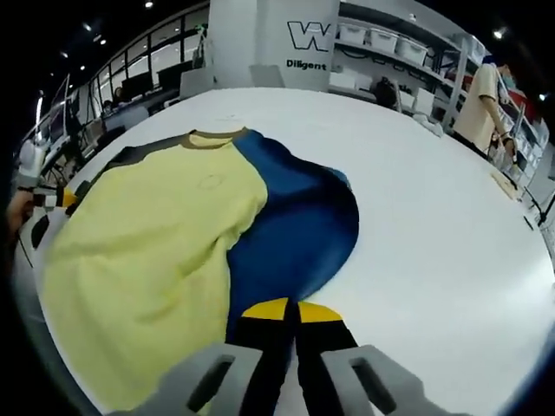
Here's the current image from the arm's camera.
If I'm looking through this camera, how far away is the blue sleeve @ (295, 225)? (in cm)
15.7 cm
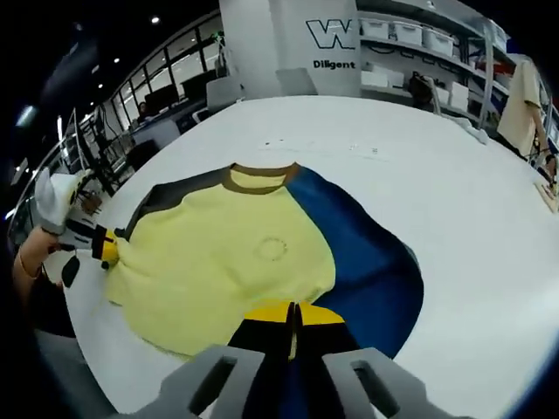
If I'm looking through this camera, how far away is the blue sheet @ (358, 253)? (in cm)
17.2 cm
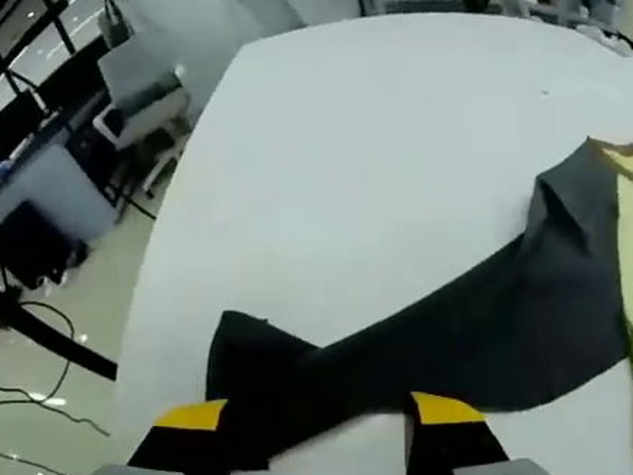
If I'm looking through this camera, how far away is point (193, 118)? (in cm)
184.5 cm
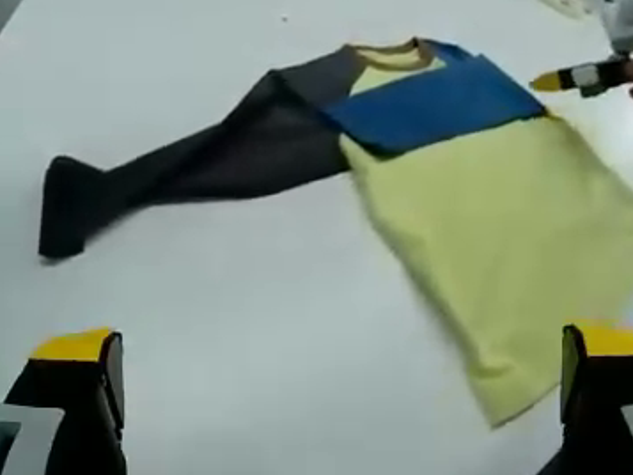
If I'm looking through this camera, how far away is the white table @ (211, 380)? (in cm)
20.3 cm
